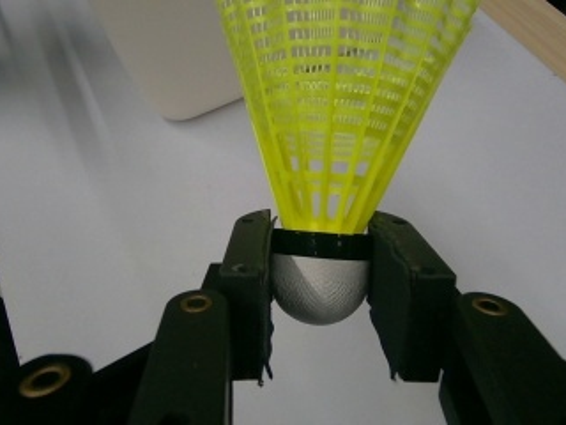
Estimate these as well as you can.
Pixel [170, 291] and pixel [282, 163]: which is further from the camera?
Answer:
pixel [170, 291]
What is the depth value of pixel [462, 273]? Roughly is fine.
Answer:
~11 in
Which is the far one, pixel [319, 247] or pixel [195, 112]?
Answer:
pixel [195, 112]
I want to know how far pixel [191, 131] is from the camera. Roughly is fine.
Answer:
~13 in
What distance is there between pixel [170, 291] and pixel [191, 131]? Roughly is fine.
Answer:
~6 in
What's the depth to pixel [382, 298]? Roughly is fine.
Answer:
~3 in
